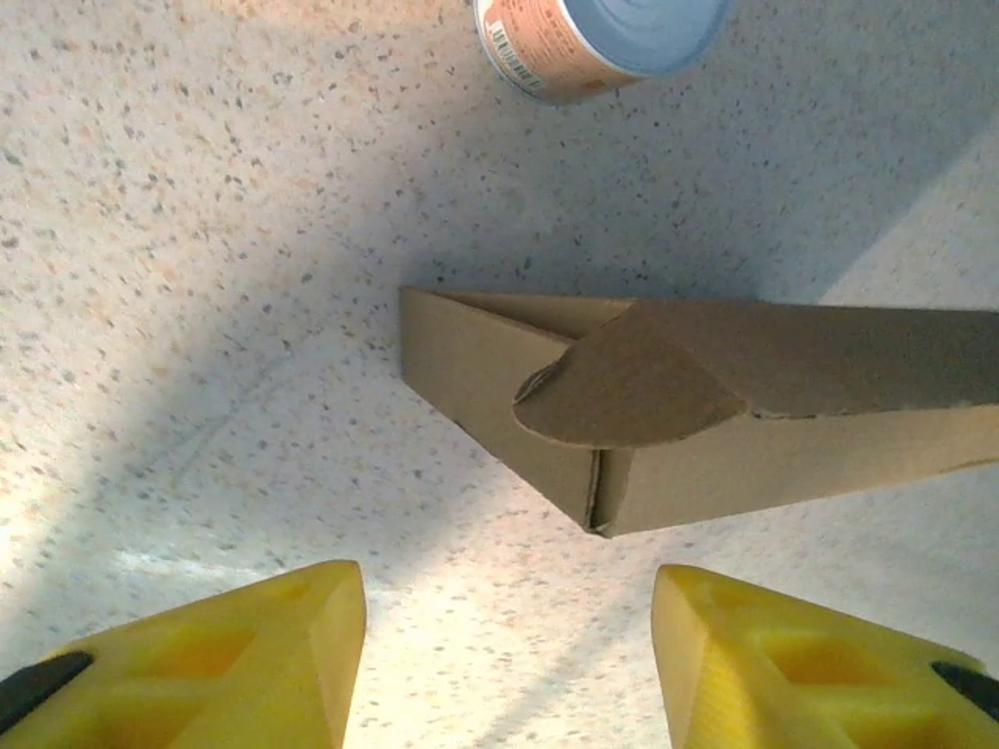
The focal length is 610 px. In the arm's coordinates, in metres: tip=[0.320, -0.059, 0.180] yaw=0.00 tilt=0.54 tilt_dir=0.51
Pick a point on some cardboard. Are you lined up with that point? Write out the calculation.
Cardboard: pixel (647, 414)
Going straight down, the gripper lands at: (312, 378)
Gap right in the image ≈ 0.030 m
Gap up in the image ≈ 0.023 m (as if seen from straight overhead; perspective puts the point's pixel below the landing spot)
Image right, in the arm's axes = (cos(yaw), sin(yaw)) = (cos(0.00), sin(0.00)) = (1.000, 0.000)
Image up, in the arm's axes = (-sin(yaw), cos(yaw)) = (0.000, 1.000)
Move = gap right × image right + gap up × image up = 0.030 × (1.000, 0.000) + 0.023 × (0.000, 1.000) = (0.030, 0.023) m
Goal = tip + move = (0.320, -0.059) + (0.030, 0.023) = (0.350, -0.036) m
Distance to move = √(0.030² + 0.023²) = 0.038 m
Lined up (within 0.02 m)? 0.038 ≥ 0.02, so no
